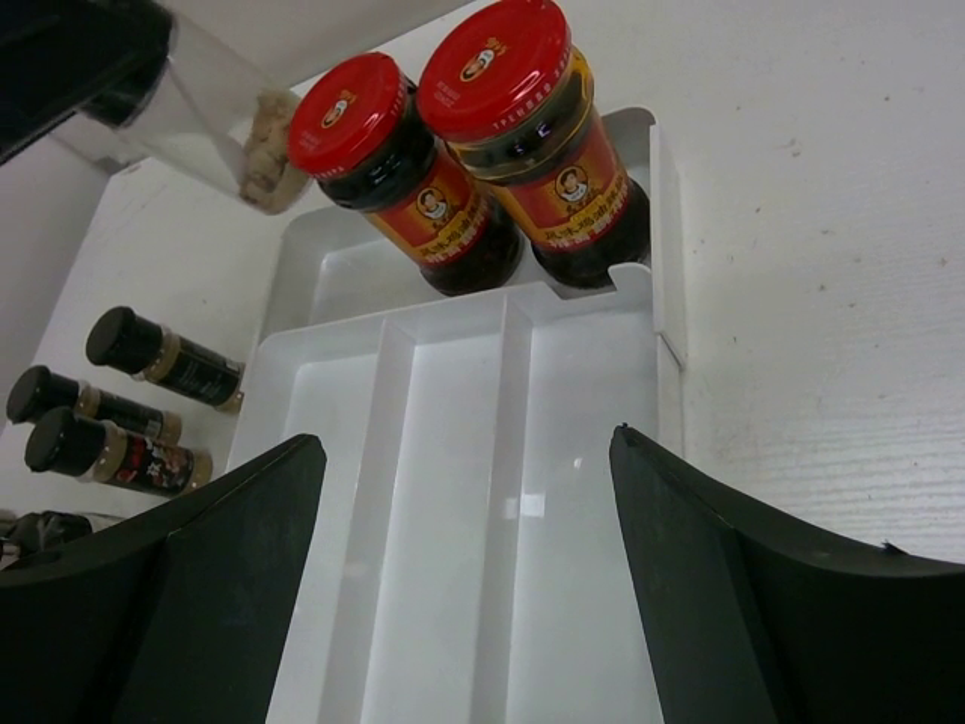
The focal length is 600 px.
The gripper's remaining advance to be level with the dark black-capped bottle located at <76, 445> is 11.2 cm.
Measured sideways from the fingers, the position of the white divided tray located at <507, 376> is 1.7 cm right.
In the gripper's forward direction, the gap from the tips to the condiment bottle located at <359, 136> measures 15.8 cm.
In this image, the condiment bottle located at <359, 136> sits on the gripper's left.
Looking down the gripper's axis, the fingertips are behind the white divided tray located at <507, 376> by 10.9 cm.
Horizontally, the dark black-capped bottle located at <76, 445> is offset from the gripper to the left.
